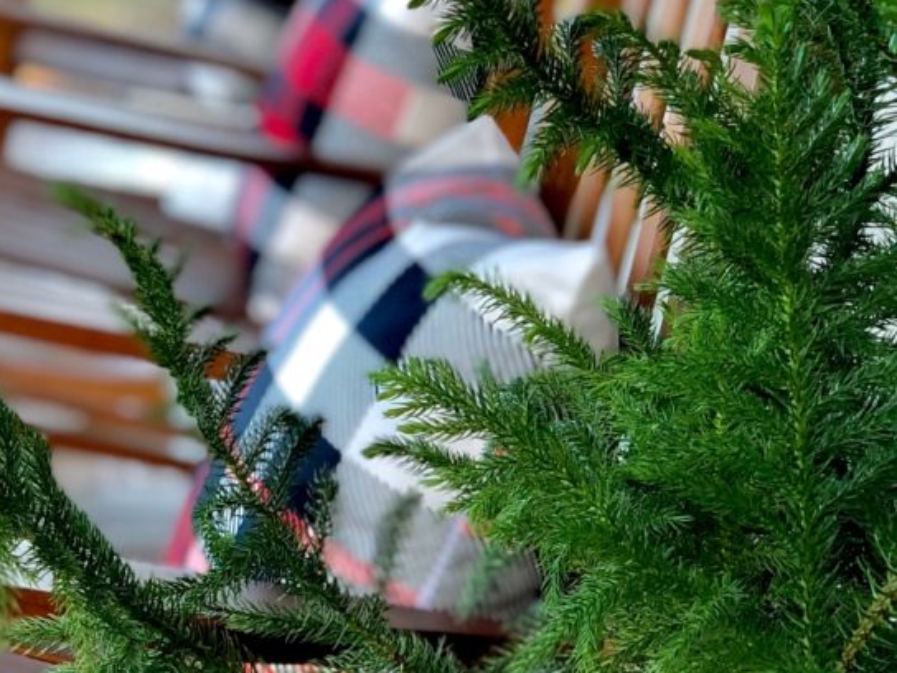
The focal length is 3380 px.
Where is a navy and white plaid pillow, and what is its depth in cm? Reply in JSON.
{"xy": [413, 324], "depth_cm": 231.1}
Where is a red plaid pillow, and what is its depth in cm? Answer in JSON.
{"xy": [342, 108], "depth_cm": 319.7}
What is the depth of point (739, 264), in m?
1.81
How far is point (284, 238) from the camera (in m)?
3.21
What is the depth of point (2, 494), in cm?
183.2
